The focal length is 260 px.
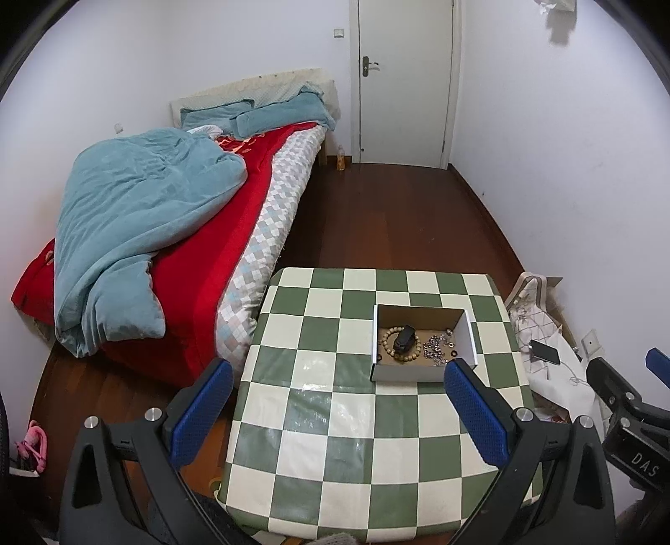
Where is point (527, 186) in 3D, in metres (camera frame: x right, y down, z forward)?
(1.034, -0.527, 1.037)

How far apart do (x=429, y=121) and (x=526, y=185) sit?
49.91 inches

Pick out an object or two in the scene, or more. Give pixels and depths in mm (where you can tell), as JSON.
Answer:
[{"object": "bead bracelet", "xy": [409, 358]}, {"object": "bed", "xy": [176, 260], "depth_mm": 589}, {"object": "table", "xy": [335, 427], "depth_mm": 381}, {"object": "door", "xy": [404, 79], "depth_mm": 1616}]

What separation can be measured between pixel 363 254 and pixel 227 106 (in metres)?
1.827

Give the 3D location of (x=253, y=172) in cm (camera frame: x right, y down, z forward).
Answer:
(-35.0, -46.7, 97.0)

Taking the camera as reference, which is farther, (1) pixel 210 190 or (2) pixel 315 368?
(1) pixel 210 190

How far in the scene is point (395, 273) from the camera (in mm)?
624

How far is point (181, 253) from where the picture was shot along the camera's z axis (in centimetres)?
60.8

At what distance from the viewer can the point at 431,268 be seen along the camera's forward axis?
128.1 centimetres

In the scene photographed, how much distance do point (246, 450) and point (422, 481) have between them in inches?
11.60

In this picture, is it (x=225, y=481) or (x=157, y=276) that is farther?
(x=157, y=276)

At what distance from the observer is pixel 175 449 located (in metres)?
0.058

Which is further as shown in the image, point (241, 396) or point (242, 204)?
point (242, 204)

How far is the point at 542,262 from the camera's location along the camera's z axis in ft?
3.184

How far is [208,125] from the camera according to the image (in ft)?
5.545

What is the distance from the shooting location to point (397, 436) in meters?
0.364

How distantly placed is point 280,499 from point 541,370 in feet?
2.827

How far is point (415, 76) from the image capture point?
5.179 ft
